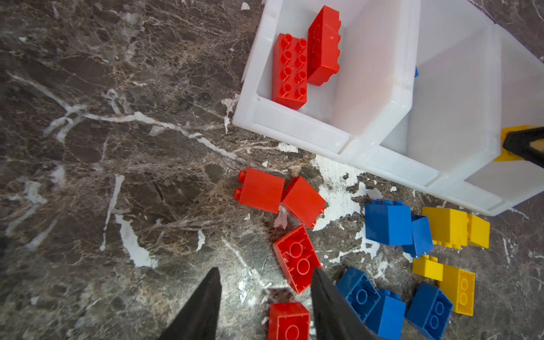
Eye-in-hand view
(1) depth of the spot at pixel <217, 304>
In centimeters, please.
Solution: 8.7 centimeters
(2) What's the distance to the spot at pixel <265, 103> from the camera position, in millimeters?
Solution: 153 millimeters
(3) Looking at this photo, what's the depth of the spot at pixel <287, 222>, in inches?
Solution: 7.8 inches
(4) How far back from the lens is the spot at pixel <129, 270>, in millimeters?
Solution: 152 millimeters
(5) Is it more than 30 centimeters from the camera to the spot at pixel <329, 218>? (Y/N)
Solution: N
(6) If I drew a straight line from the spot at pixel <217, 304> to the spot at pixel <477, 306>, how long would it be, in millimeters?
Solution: 402 millimeters
